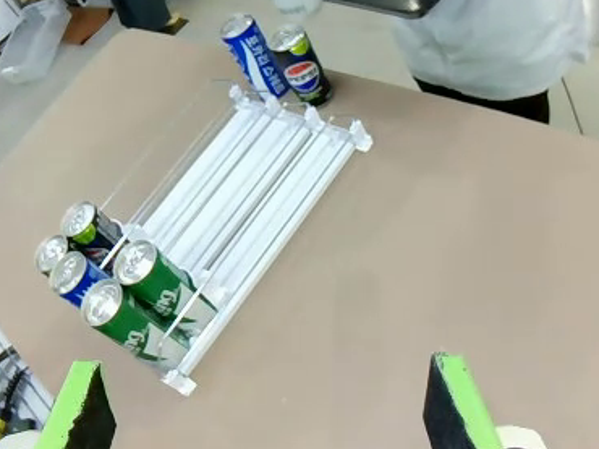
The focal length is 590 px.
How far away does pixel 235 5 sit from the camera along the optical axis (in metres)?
2.716

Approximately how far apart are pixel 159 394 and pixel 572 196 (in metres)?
0.507

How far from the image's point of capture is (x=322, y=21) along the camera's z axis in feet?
7.806

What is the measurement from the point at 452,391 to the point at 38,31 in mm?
3670

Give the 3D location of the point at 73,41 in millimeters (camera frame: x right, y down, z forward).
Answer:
(-1348, -1081, 3222)

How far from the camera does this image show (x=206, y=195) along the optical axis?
0.784 m

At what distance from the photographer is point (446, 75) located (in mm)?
905

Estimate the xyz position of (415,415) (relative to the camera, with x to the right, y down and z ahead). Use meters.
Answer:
(0.109, 0.181, 0.531)

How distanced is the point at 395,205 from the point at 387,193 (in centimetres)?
2.0

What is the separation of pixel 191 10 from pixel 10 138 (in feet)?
4.048

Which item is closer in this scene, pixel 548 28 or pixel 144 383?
pixel 144 383

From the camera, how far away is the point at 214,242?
2.407ft

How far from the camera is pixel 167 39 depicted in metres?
1.064

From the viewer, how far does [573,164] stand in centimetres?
60.1

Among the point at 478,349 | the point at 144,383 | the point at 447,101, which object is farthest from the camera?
the point at 447,101

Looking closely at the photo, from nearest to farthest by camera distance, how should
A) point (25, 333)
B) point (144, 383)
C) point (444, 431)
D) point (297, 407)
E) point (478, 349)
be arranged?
1. point (444, 431)
2. point (478, 349)
3. point (297, 407)
4. point (144, 383)
5. point (25, 333)

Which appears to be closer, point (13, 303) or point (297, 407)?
point (297, 407)

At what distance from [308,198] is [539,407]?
363 millimetres

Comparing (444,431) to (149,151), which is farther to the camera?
(149,151)

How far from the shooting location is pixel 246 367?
0.629 meters

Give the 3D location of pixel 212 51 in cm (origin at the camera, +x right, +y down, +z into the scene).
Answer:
(-14.9, -29.8, 98.0)

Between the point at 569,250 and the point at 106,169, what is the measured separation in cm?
69.9

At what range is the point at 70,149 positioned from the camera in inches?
39.10
